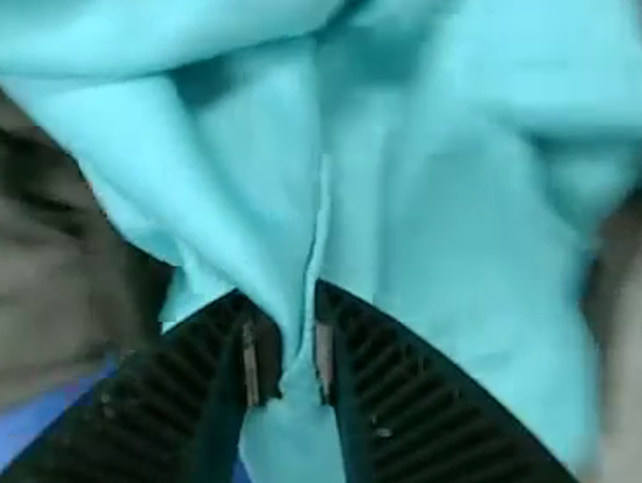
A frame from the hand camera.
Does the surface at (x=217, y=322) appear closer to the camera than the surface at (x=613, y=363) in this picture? Yes
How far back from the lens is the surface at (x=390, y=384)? About 4.2 in
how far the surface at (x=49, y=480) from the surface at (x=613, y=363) About 6.8 in
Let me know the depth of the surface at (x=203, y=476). About 3.8 in
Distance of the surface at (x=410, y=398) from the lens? About 4.1 in
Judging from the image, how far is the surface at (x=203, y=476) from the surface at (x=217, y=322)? About 1.2 in
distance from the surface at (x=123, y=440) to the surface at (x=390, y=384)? About 1.3 in
